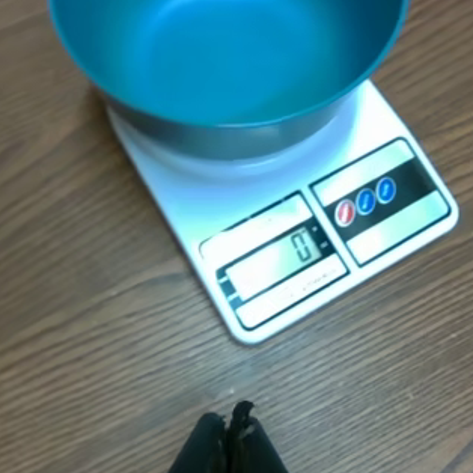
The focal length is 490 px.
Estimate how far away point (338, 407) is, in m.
0.265
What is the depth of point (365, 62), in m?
0.236
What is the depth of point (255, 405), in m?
0.265
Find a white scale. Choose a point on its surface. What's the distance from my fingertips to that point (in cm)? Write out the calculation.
Where the fingertips would meet: at (230, 438), depth ≈ 9.5 cm
White scale: at (296, 220), depth ≈ 27.6 cm
Ahead = object depth - fingertip depth = 27.6 - 9.5 = 18.1 cm
Right of the fingertips ≈ 3.5 cm
Down from the fingertips ≈ -5.9 cm
Total distance = √(ahead² + right² + down²) = √(18.1² + 3.5² + (-5.9)²) = 19.4 cm
